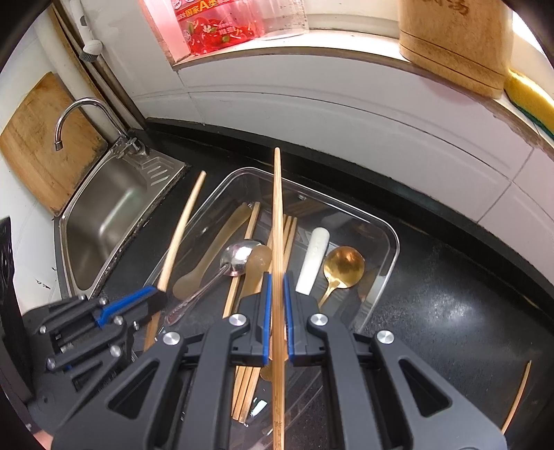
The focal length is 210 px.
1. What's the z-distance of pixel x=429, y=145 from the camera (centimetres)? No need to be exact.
14 centimetres
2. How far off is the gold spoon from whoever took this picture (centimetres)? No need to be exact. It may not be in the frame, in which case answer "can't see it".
20 centimetres
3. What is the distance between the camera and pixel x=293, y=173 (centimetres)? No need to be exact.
28 centimetres
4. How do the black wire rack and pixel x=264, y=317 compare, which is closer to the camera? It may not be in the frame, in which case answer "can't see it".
can't see it
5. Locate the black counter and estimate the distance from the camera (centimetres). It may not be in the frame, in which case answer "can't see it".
x=450, y=311, 16 centimetres
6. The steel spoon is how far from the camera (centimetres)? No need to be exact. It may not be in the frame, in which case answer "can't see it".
23 centimetres
